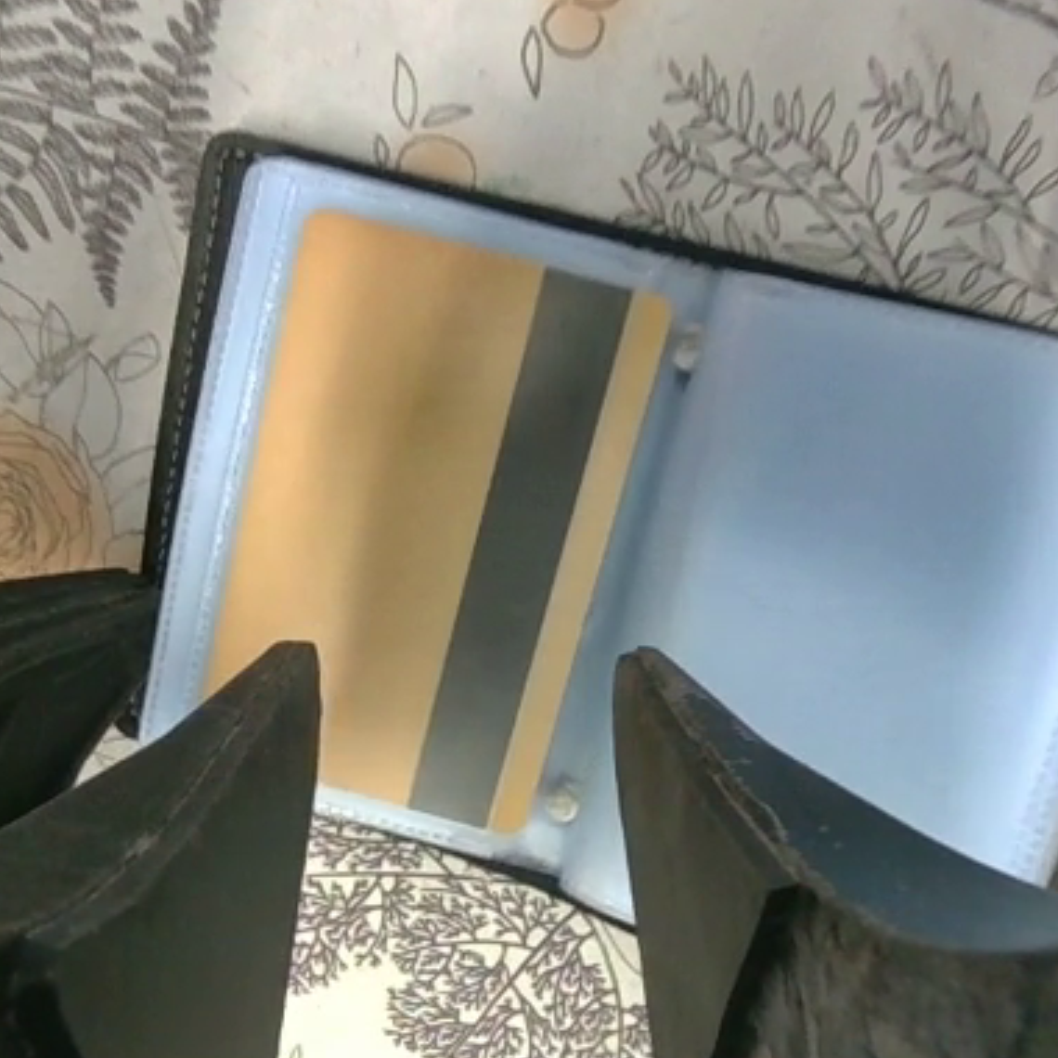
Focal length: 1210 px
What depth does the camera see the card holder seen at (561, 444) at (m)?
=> 0.178 m.
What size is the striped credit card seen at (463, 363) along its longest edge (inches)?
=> Best guess, 3.4 in.
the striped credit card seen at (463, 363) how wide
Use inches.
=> I'd say 2.2 in.
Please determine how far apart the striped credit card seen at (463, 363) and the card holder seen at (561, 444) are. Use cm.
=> Approximately 1.9 cm.
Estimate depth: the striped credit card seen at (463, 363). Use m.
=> Approximately 0.179 m.
